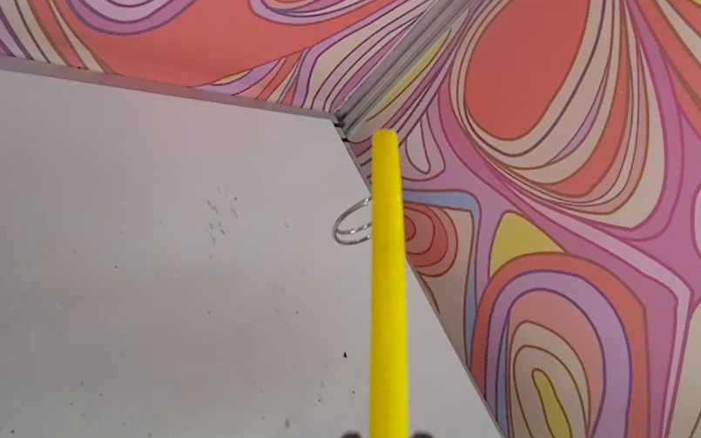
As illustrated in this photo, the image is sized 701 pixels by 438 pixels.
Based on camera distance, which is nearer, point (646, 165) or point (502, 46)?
point (646, 165)

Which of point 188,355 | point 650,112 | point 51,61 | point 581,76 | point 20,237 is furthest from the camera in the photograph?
point 581,76

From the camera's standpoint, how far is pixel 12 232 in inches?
19.58

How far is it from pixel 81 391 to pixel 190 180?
0.831ft

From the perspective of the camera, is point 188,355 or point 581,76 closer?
point 188,355

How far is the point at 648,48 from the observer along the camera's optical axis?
70.4 centimetres

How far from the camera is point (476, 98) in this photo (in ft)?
2.834

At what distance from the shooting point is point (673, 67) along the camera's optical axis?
0.687 metres

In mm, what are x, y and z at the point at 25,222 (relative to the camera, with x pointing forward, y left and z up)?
(508, 269, 1)

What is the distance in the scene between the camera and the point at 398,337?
91 millimetres

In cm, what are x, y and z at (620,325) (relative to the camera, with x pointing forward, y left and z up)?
(74.7, -34.5, -12.2)

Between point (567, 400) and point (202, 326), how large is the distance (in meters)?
0.501

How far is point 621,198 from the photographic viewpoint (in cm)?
73.5

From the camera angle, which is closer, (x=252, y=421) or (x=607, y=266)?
(x=252, y=421)

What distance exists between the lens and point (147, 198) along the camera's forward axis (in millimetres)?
609

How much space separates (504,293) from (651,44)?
1.223 feet

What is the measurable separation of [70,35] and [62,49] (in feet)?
0.062

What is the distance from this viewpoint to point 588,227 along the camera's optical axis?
2.508 ft

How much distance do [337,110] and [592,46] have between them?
42.3 centimetres

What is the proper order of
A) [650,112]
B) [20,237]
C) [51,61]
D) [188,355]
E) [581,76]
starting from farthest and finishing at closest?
[581,76] → [650,112] → [51,61] → [188,355] → [20,237]

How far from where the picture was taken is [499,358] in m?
0.859

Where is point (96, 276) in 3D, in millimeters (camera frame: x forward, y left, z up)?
(525, 216, -42)

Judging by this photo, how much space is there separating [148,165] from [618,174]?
0.570 meters
